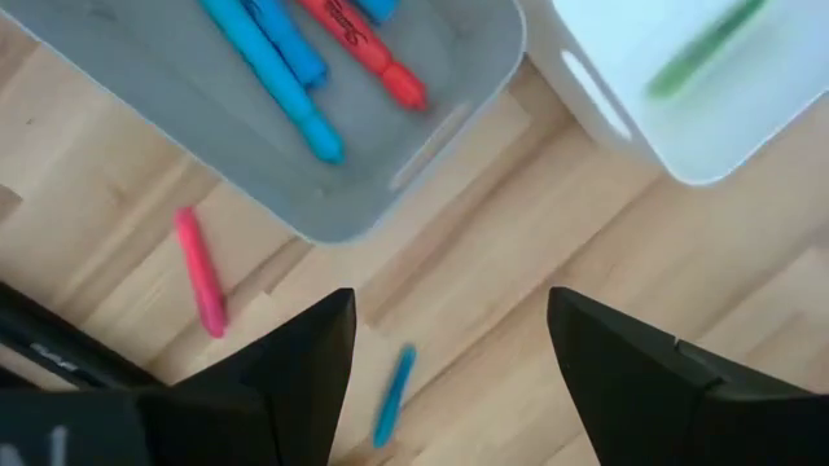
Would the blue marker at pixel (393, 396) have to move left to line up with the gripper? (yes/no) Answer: no
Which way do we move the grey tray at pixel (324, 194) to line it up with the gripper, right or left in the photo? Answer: right
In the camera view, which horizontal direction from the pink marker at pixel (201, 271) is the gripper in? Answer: right
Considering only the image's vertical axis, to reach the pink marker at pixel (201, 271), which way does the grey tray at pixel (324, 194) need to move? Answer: down
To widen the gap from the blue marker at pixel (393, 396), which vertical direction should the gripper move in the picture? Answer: up
